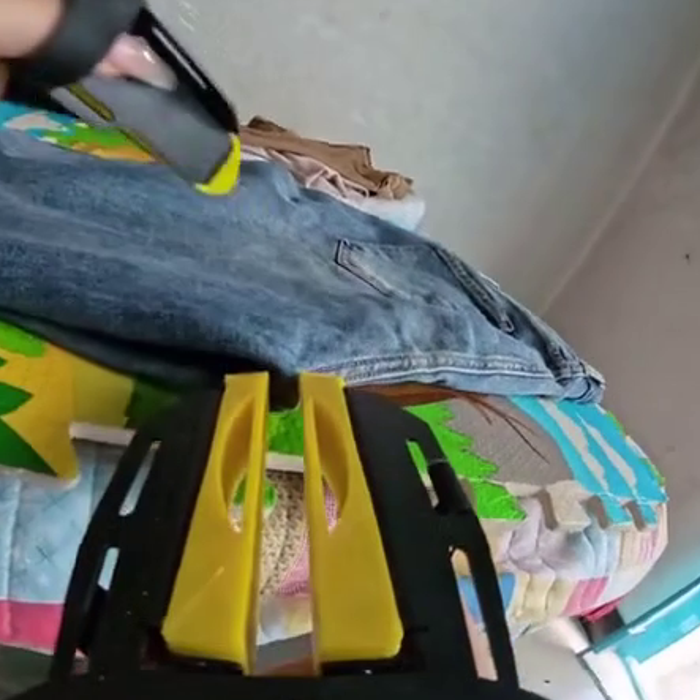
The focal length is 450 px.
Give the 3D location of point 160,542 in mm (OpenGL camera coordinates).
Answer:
(-32, -33, -67)

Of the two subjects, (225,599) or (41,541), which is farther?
(41,541)

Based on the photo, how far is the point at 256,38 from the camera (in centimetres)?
104.4

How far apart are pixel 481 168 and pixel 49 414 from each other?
163.5 centimetres

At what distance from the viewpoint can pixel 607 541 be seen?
376 millimetres

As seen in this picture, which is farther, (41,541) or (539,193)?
(539,193)

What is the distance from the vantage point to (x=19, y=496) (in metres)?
0.149

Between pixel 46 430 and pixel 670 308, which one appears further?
pixel 670 308

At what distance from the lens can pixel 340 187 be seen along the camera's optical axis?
0.894 m

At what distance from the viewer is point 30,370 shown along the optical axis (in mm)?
194

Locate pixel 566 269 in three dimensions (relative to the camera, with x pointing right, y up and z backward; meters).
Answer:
(1.033, 0.387, -2.001)

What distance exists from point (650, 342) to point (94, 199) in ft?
6.708

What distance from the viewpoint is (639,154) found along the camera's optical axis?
1706 mm

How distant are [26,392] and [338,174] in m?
0.803

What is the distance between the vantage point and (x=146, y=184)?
0.369 m

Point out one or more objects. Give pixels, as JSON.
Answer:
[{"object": "jeans", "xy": [184, 272]}]

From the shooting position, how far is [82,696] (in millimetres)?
39
